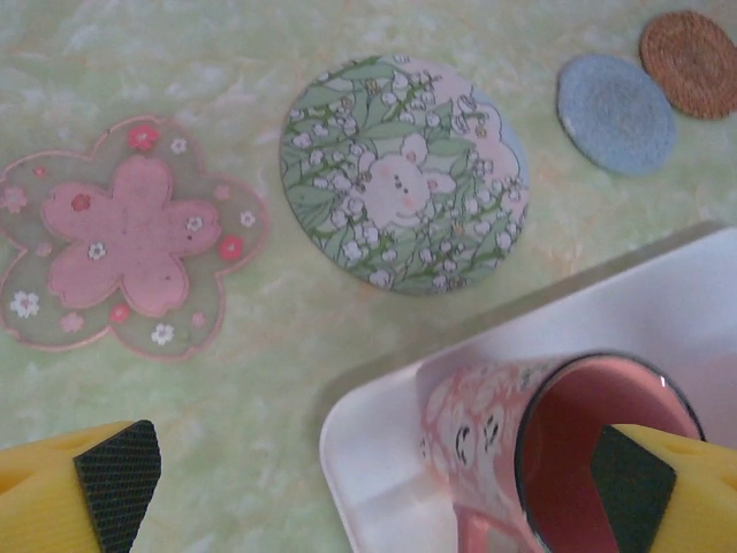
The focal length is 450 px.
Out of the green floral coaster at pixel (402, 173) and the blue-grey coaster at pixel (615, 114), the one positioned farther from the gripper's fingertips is the blue-grey coaster.
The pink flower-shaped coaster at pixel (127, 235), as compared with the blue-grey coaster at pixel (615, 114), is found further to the left in the image.
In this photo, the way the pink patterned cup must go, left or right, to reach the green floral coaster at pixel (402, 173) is left.
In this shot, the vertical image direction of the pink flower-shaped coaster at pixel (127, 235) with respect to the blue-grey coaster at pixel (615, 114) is down.
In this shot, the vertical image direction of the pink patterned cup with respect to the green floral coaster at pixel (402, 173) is down.
